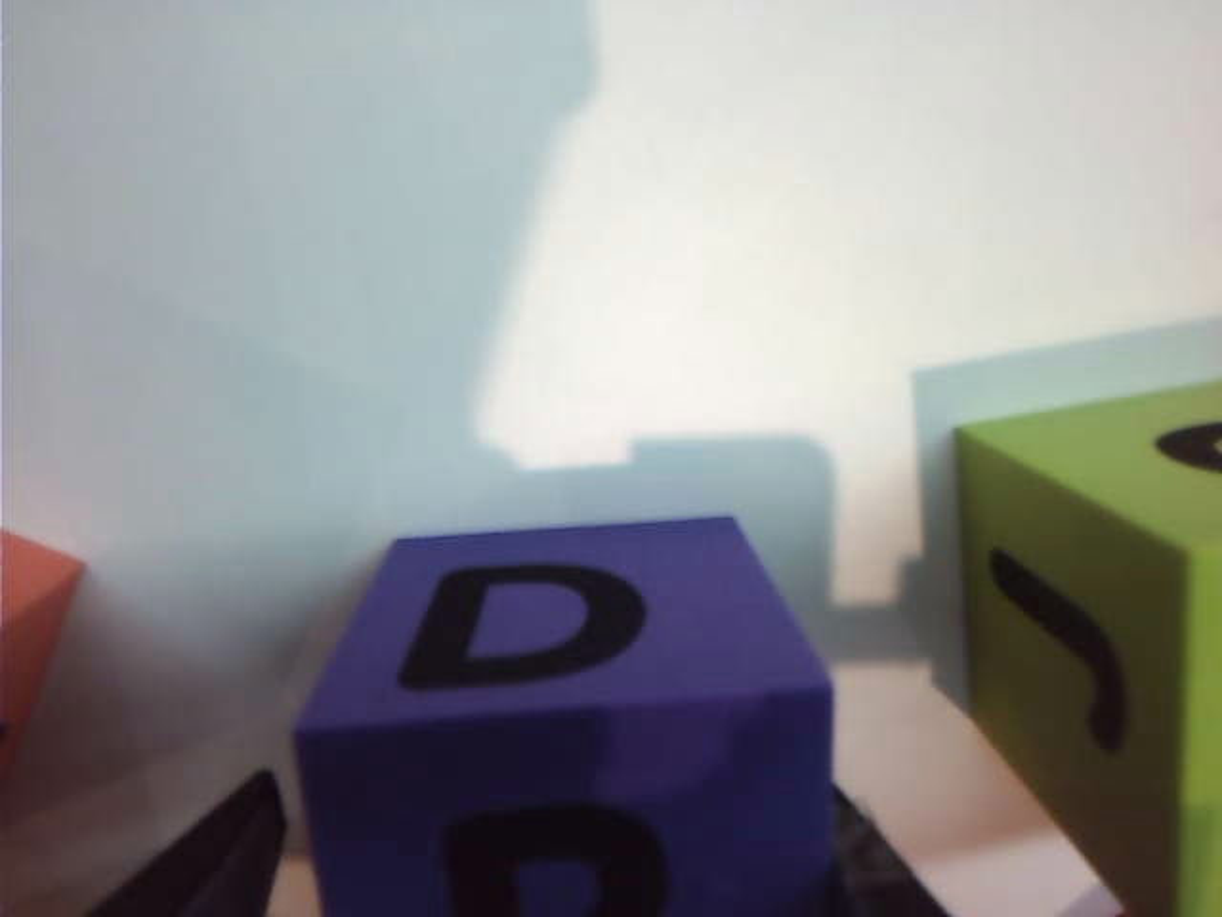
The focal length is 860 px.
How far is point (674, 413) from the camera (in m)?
0.125
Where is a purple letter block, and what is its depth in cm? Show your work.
Position in the image: (556, 669)
Opposite edges: (302, 717), (831, 717)
Size in pixels = 831 - 302 = 529 px
Actual size ≈ 5.0 cm
Distance from the camera = focal length · actual size / size in pixels = 860 · 5.0 / 529 = 8.1 cm
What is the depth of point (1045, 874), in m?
0.153
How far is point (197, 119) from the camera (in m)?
0.109
